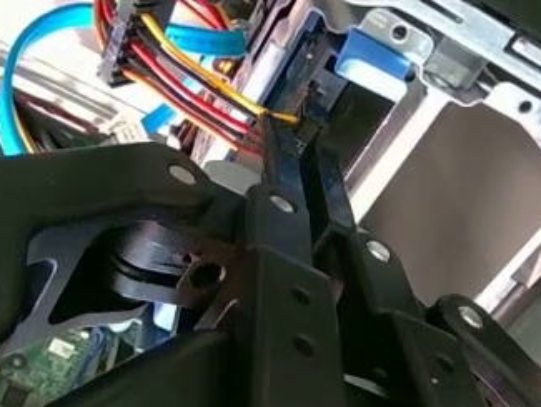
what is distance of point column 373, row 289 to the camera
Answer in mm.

Estimated at 112 mm.

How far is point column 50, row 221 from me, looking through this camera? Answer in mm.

88 mm or so.

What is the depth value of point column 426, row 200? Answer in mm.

It's about 278 mm away.

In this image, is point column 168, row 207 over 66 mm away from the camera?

Yes.

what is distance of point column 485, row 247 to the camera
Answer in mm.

219 mm from the camera.

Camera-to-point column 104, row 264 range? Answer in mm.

109 mm from the camera.

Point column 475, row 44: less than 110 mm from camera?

No.

